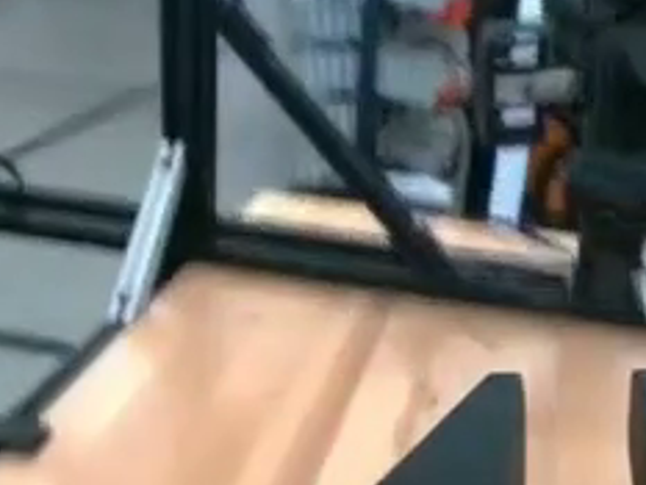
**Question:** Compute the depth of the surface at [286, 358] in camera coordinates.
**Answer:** Maybe 26 inches.

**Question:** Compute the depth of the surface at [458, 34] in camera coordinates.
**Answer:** Maybe 116 inches.

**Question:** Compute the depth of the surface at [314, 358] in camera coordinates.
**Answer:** Maybe 26 inches.

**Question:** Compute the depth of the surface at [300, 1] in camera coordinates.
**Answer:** Maybe 109 inches.

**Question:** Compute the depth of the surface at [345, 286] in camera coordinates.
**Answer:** Maybe 30 inches.

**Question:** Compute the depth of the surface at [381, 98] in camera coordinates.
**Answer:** Maybe 112 inches.

